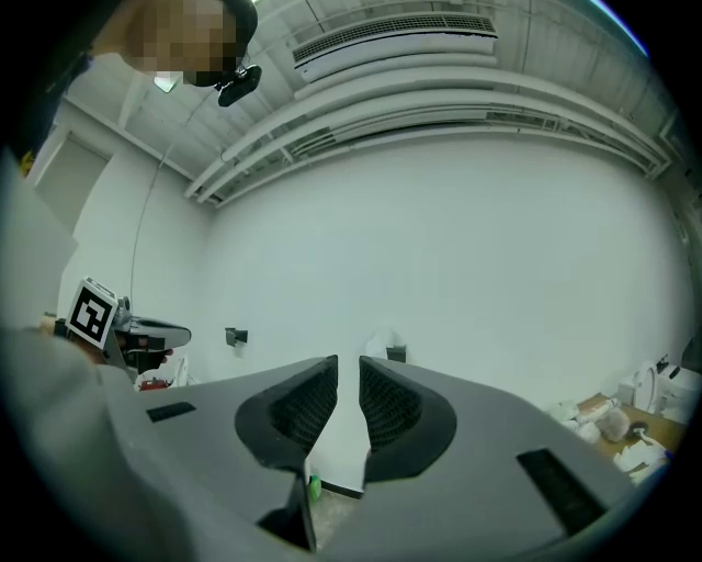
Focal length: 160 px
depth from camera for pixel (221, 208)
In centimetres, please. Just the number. 188.4
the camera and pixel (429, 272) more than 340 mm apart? yep
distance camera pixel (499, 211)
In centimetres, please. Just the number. 71.1
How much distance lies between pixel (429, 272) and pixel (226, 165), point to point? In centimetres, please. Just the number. 217.1
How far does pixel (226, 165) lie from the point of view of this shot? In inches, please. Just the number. 52.5
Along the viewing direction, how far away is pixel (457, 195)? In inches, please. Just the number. 32.5
